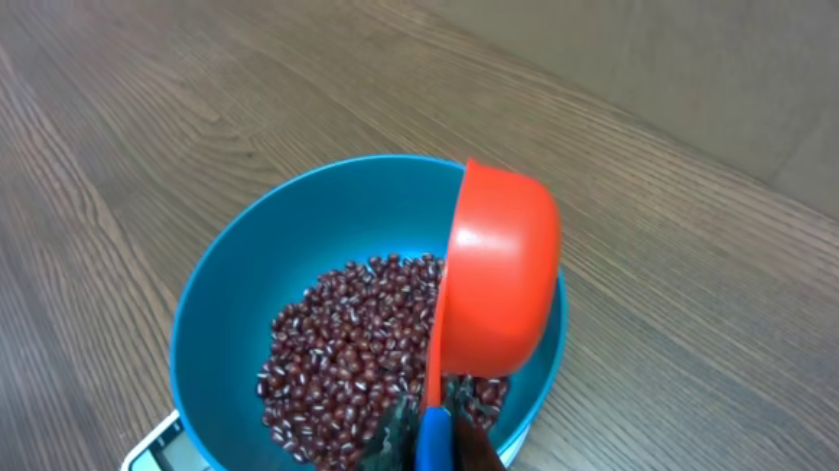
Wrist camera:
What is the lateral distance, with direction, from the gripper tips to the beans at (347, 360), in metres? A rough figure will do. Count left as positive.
+0.05
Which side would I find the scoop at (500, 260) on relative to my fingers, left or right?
right
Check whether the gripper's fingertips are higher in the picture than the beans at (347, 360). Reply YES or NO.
NO.
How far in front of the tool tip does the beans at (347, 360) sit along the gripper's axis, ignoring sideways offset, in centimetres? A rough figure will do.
12
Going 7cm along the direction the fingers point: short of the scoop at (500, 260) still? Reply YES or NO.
NO.
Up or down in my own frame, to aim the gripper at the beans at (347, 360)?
down
